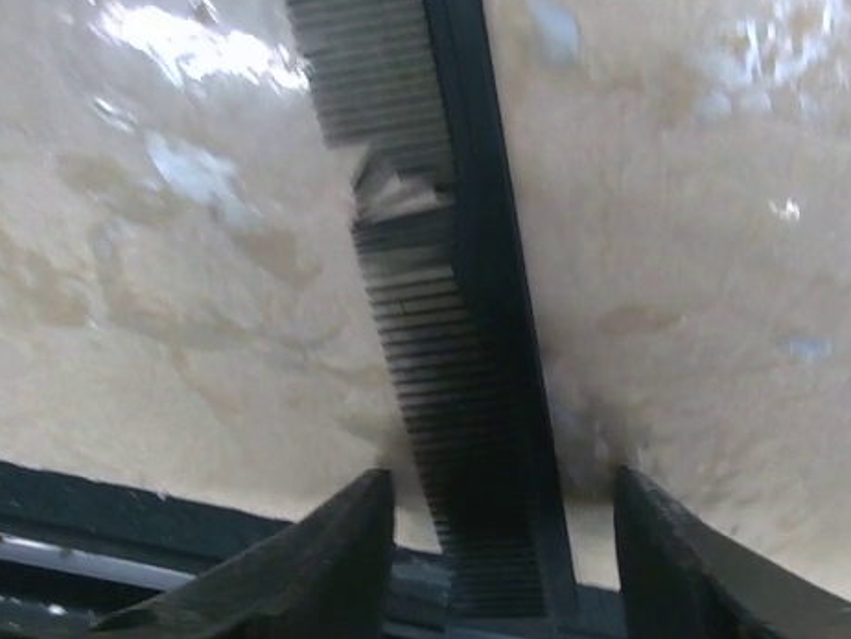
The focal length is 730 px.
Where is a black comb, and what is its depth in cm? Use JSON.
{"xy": [387, 19], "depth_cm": 10.2}
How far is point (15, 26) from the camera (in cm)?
10.4
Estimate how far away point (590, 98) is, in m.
0.108
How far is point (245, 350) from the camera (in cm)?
13.4
